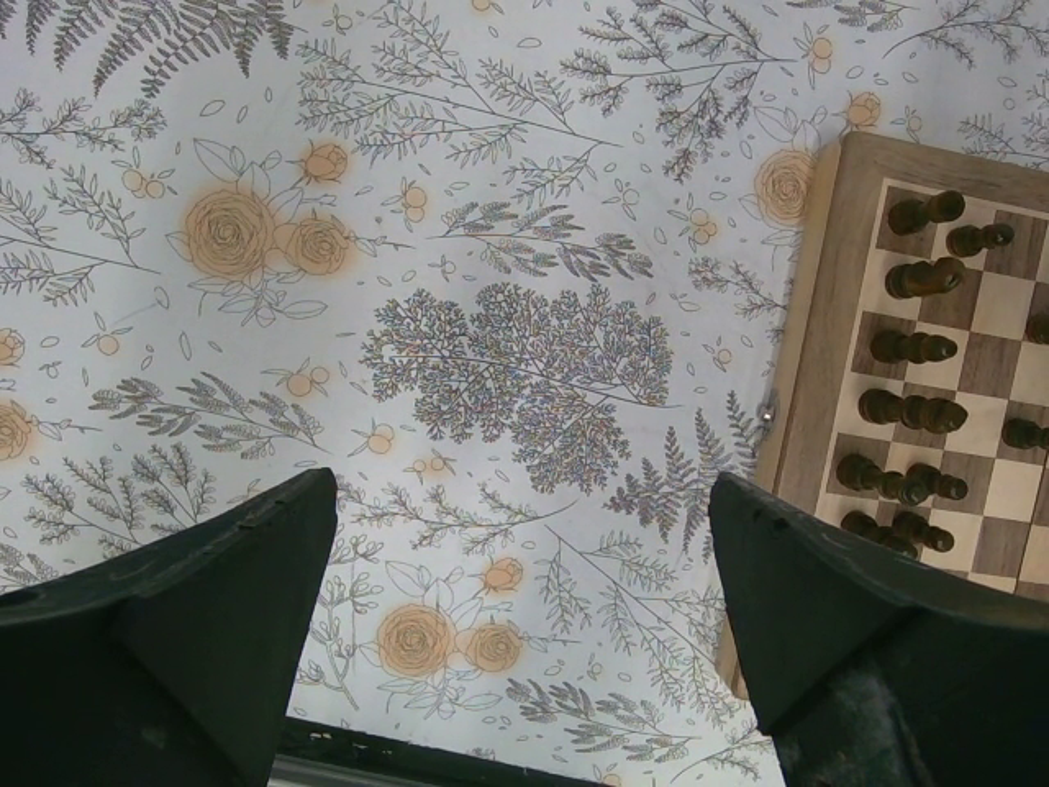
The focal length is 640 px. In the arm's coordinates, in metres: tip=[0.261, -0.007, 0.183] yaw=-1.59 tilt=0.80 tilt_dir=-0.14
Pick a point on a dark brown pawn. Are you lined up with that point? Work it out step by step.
Dark brown pawn: at (912, 213)
Where the gripper would land if it went straight down: (480, 413)
Error right in the image: about 0.203 m
Error up in the image: about 0.098 m
Image right, in the arm's axes = (cos(yaw), sin(yaw)) = (cos(-1.59), sin(-1.59)) = (-0.019, -1.000)
Image up, in the arm's axes = (-sin(yaw), cos(yaw)) = (1.000, -0.019)
Move = error right * image right + error up * image up = 0.203 * (-0.019, -1.000) + 0.098 * (1.000, -0.019) = (0.094, -0.205) m
New position = tip + move = (0.261, -0.007) + (0.094, -0.205) = (0.355, -0.212) m
Distance to move = sqrt(0.094^2 + (-0.205)^2) = 0.226 m
Lined up (within 0.02 m)? 0.226 >= 0.02, so no
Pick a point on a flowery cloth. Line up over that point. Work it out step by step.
Flowery cloth: at (453, 253)
Where the gripper would land if it went straight down: (480, 413)
Error right in the image: about -0.014 m
Error up in the image: about 0.079 m
Image right, in the arm's axes = (cos(yaw), sin(yaw)) = (cos(-1.59), sin(-1.59)) = (-0.019, -1.000)
Image up, in the arm's axes = (-sin(yaw), cos(yaw)) = (1.000, -0.019)
Move = error right * image right + error up * image up = -0.014 * (-0.019, -1.000) + 0.079 * (1.000, -0.019) = (0.079, 0.012) m
New position = tip + move = (0.261, -0.007) + (0.079, 0.012) = (0.340, 0.005) m
Distance to move = sqrt(0.079^2 + 0.012^2) = 0.080 m
Lined up before the move (within 0.02 m)? 0.080 >= 0.02, so no
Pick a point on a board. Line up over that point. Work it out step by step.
Board: at (995, 376)
Where the gripper would land if it went straight down: (480, 413)
Error right in the image: about 0.262 m
Error up in the image: about 0.021 m
Image right, in the arm's axes = (cos(yaw), sin(yaw)) = (cos(-1.59), sin(-1.59)) = (-0.019, -1.000)
Image up, in the arm's axes = (-sin(yaw), cos(yaw)) = (1.000, -0.019)
Move = error right * image right + error up * image up = 0.262 * (-0.019, -1.000) + 0.021 * (1.000, -0.019) = (0.016, -0.262) m
New position = tip + move = (0.261, -0.007) + (0.016, -0.262) = (0.277, -0.269) m
Distance to move = sqrt(0.016^2 + (-0.262)^2) = 0.262 m
Lined up before the move (within 0.02 m)? 0.262 >= 0.02, so no
